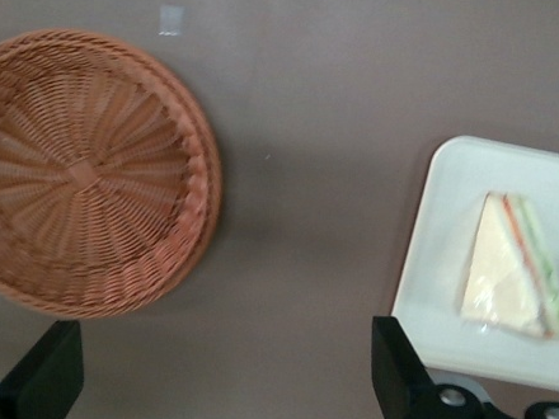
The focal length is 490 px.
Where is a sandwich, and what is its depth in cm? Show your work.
Location: (517, 269)
Endpoints: (510, 330), (539, 221)
Span in the image = sqrt((539 - 510)^2 + (330 - 221)^2) = 113 px
Actual span: about 12.9 cm
Distance from the camera = focal length * actual span / span in the image = 490 * 12.9 / 113 = 55.9 cm
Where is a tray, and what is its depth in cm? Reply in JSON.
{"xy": [460, 178], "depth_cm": 53.6}
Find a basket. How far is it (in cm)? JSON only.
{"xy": [73, 169], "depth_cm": 52.6}
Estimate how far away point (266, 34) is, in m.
0.517
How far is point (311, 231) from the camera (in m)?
0.551
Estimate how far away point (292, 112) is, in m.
0.530
